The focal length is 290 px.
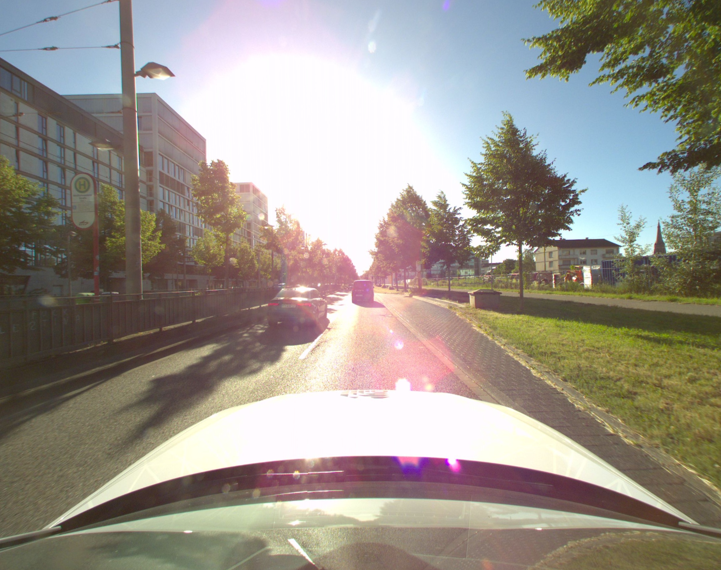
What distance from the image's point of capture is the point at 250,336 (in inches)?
329

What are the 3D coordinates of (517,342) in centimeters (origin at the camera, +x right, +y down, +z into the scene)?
(338, 123, 627)

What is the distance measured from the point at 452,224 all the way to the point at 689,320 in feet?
43.7

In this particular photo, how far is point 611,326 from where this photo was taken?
823 centimetres

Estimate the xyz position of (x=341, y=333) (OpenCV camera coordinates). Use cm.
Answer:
(-58, 146, 900)

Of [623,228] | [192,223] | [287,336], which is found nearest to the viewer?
[287,336]

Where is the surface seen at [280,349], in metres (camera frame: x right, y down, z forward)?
(-1.84, 1.47, 6.73)

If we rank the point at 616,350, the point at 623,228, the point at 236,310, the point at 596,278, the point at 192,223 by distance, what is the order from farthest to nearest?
the point at 192,223, the point at 596,278, the point at 623,228, the point at 236,310, the point at 616,350

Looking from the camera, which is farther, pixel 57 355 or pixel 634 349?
pixel 634 349

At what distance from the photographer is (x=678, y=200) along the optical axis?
15353 mm

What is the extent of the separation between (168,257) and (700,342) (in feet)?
159

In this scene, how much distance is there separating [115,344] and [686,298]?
23.0 meters

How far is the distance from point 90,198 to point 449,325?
9.94 meters

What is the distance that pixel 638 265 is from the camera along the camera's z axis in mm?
18796

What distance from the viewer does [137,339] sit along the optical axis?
632 centimetres

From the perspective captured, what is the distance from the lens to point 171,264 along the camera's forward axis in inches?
1593

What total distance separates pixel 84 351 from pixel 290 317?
4824 mm

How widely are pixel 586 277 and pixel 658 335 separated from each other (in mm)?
21442

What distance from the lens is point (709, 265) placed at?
14480 mm

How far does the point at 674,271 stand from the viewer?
52.6 ft

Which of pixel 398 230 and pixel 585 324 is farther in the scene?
pixel 398 230

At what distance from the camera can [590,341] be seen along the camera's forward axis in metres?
6.23

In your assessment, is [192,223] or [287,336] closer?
[287,336]
